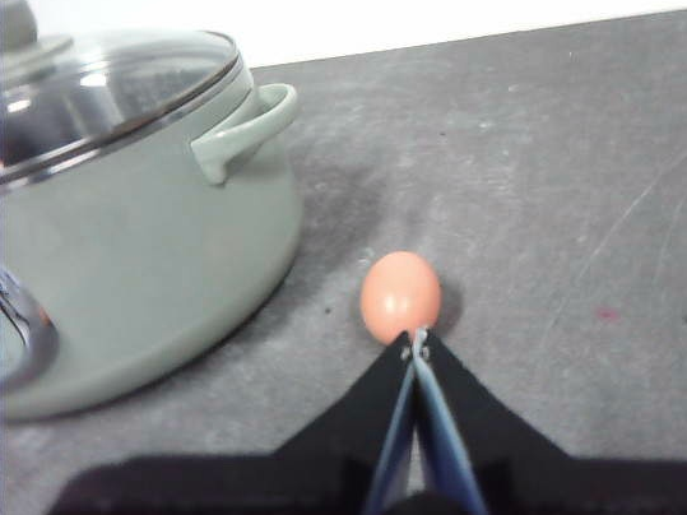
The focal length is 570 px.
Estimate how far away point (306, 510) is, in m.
0.05
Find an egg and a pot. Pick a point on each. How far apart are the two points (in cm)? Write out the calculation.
Egg: at (402, 296), depth ≈ 29.0 cm
Pot: at (126, 261), depth ≈ 26.3 cm
Gap across the image ≈ 12.6 cm
Depth gap = 29.0 − 26.3 = 2.7 cm
Straight-line distance = √(gap across the image² + depth gap²) = √(12.6² + 2.7²) = 12.9 cm
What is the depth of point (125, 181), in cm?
25.5
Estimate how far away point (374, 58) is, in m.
0.77
